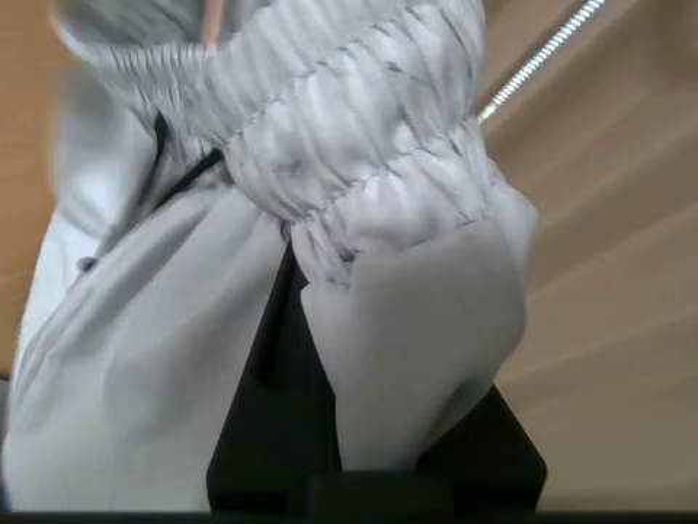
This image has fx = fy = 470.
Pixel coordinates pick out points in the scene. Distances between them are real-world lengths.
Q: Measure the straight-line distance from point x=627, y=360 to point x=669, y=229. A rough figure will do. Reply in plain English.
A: Around 211mm, point to point.
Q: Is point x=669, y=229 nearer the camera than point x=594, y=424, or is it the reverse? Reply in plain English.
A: Point x=669, y=229 is nearer.
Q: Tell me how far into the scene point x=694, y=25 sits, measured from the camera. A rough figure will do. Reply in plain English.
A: It's about 514mm away.
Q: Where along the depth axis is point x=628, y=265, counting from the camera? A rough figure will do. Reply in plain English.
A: Around 658mm.
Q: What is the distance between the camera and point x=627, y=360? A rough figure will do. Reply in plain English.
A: Somewhere near 712mm.
